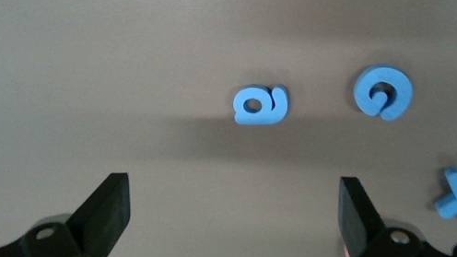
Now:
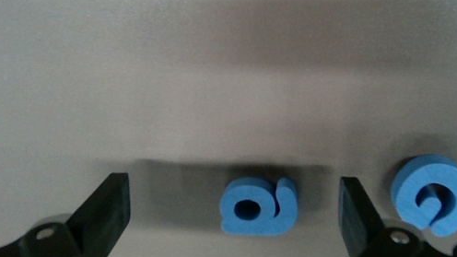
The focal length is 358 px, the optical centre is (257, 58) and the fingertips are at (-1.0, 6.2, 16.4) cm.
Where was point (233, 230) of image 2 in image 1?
[243, 120]
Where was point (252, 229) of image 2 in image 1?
[256, 119]
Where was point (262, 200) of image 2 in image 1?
[262, 98]
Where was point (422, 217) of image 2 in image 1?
[374, 107]
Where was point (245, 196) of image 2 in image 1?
[250, 96]
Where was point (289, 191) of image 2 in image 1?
[281, 91]
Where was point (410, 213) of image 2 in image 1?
[366, 104]
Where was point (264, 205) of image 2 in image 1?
[264, 102]
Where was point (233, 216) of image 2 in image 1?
[243, 111]
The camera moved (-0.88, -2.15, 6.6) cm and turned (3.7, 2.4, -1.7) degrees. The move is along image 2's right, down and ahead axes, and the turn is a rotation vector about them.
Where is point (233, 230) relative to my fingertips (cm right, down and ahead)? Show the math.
Same point in image 1: (243, 120)
Lens distortion: small
Without the rotation = (243, 120) rotated by (-3.7, -2.4, 1.7) degrees = (225, 144)
Disparity in y = 144 - 230 = -86 px
Pixels from centre = 144 - 58 = 86 px
Depth = (focal length * move down - pixels from centre * move ahead) / disparity = (358 * (-2.15) - 86 * 6.6) / (-86) = (-769.7 - 567.6) / (-86) = -1337.3 / (-86) = 15.5 cm
Right of the camera = (x - centre x) * depth / focal length = (233 - 257) * 15.5 / 358 = -1.0 cm
Down from the camera = (y - centre y) * depth / focal length = (230 - 58) * 15.5 / 358 = 7.4 cm
Offset = (right, down, depth) - fingertips = (-1.0, 7.4, 15.5) - (-1.0, 6.2, 16.4) = (0.0, 1.2, -0.9) cm
If I closed now, would that point be between the fingertips? maybe
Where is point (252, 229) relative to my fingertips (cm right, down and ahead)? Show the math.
Same point in image 1: (256, 119)
Lens distortion: small
Without the rotation = (256, 119) rotated by (-3.7, -2.4, 1.7) degrees = (239, 143)
Disparity in y = 143 - 229 = -86 px
Pixels from centre = 143 - 58 = 85 px
Depth = (focal length * move down - pixels from centre * move ahead) / disparity = (358 * (-2.15) - 85 * 6.6) / (-86) = (-769.7 - 561) / (-86) = -1330.7 / (-86) = 15.5 cm
Right of the camera = (x - centre x) * depth / focal length = (252 - 257) * 15.5 / 358 = -0.2 cm
Down from the camera = (y - centre y) * depth / focal length = (229 - 58) * 15.5 / 358 = 7.4 cm
Offset = (right, down, depth) - fingertips = (-0.2, 7.4, 15.5) - (-1.0, 6.2, 16.4) = (0.8, 1.2, -0.9) cm
If I closed now, would that point be between the fingertips? maybe
